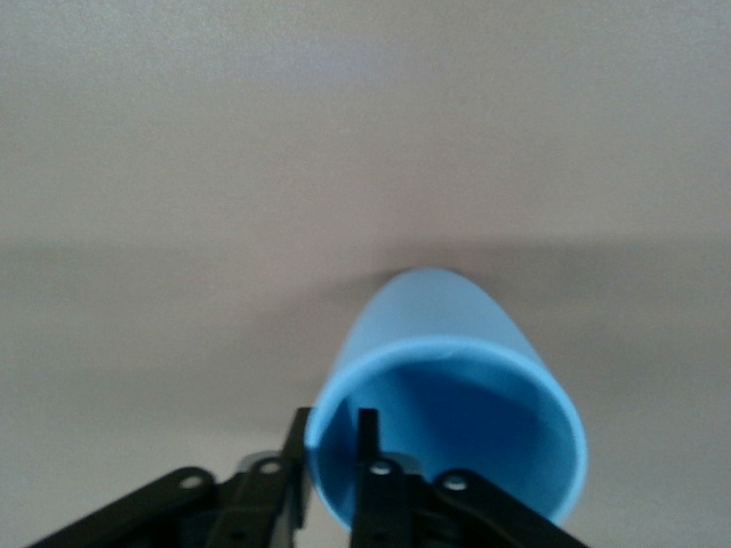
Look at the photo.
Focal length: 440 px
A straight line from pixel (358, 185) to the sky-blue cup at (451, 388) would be 4 in long.
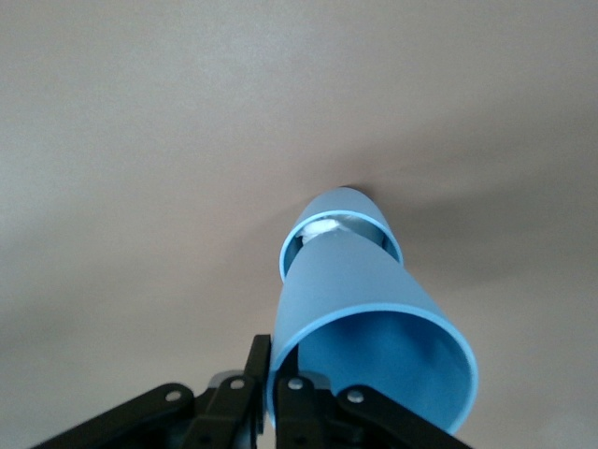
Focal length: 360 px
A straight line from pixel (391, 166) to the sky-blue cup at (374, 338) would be 6 in long.
